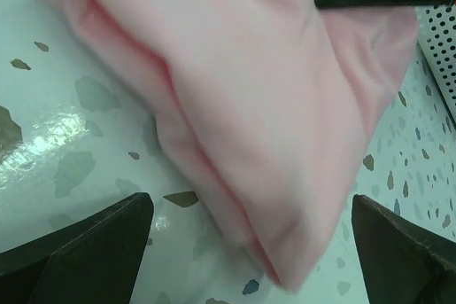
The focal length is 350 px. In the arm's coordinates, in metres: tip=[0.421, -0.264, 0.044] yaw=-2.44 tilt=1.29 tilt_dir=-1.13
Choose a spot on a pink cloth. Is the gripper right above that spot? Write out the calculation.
Pink cloth: at (268, 90)
Going straight down, the gripper lands at: (230, 206)
Gap right in the picture ≈ 0.009 m
Gap up in the picture ≈ 0.056 m
Picture right, in the arm's axes = (cos(yaw), sin(yaw)) = (cos(-2.44), sin(-2.44)) = (-0.764, -0.645)
Picture up, in the arm's axes = (-sin(yaw), cos(yaw)) = (0.645, -0.764)
Move = gap right × picture right + gap up × picture up = 0.009 × (-0.764, -0.645) + 0.056 × (0.645, -0.764) = (0.029, -0.049) m
New position = tip + move = (0.421, -0.264) + (0.029, -0.049) = (0.450, -0.313) m
Distance to move = √(0.029² + (-0.049)²) = 0.057 m
Lined up (within 0.02 m)? 0.057 ≥ 0.02, so no
